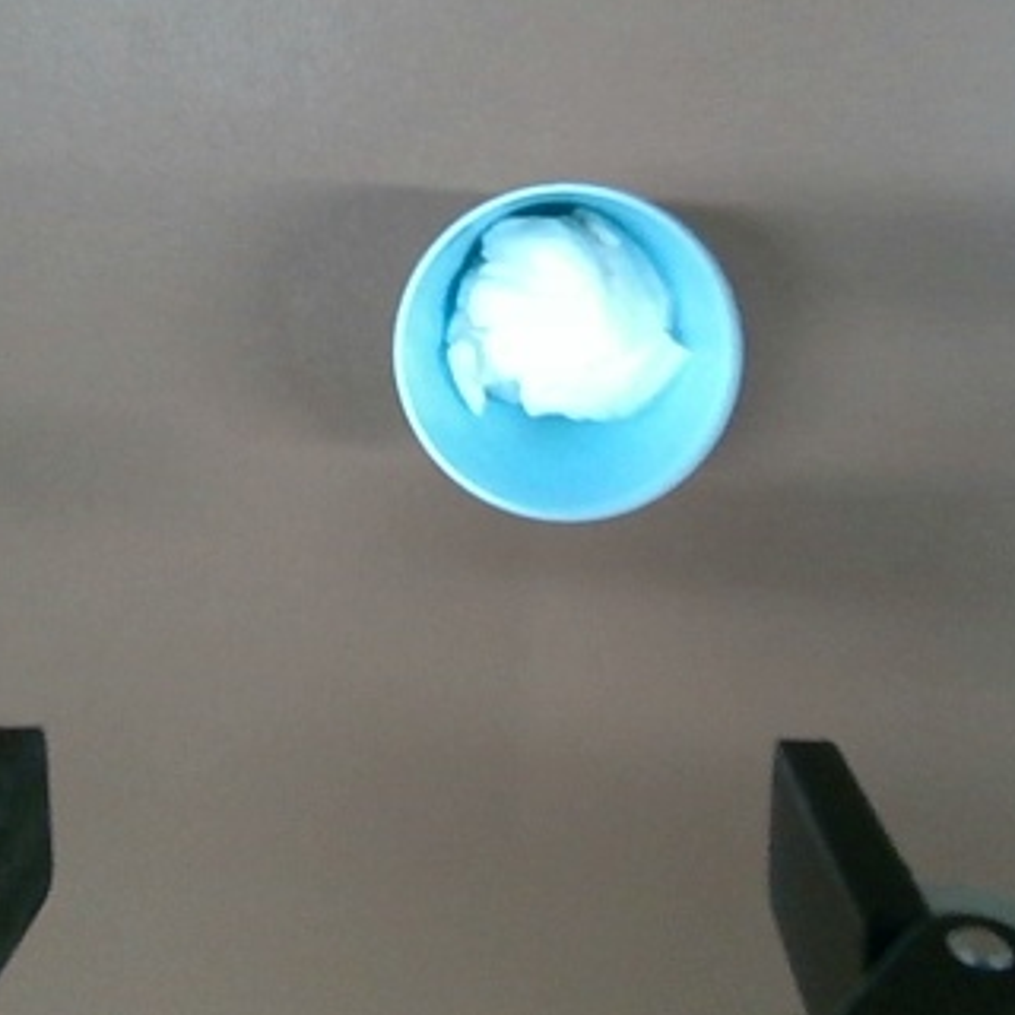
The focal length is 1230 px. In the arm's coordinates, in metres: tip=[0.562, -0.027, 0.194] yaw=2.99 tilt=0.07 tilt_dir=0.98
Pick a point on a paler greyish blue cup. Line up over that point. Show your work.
Paler greyish blue cup: pixel (537, 467)
Going straight down, the gripper lands at: (475, 447)
Offset right in the picture ≈ 0.018 m
Offset up in the picture ≈ 0.009 m
Picture right, in the arm's axes = (cos(yaw), sin(yaw)) = (cos(2.99), sin(2.99)) = (-0.989, 0.151)
Picture up, in the arm's axes = (-sin(yaw), cos(yaw)) = (-0.151, -0.989)
Move = offset right × picture right + offset up × picture up = 0.018 × (-0.989, 0.151) + 0.009 × (-0.151, -0.989) = (-0.019, -0.006) m
Target = tip + move = (0.562, -0.027) + (-0.019, -0.006) = (0.543, -0.033) m
Distance to move = √((-0.019)² + (-0.006)²) = 0.01992 m
Lined up already (within 0.02 m)? 0.01992 < 0.02, so yes
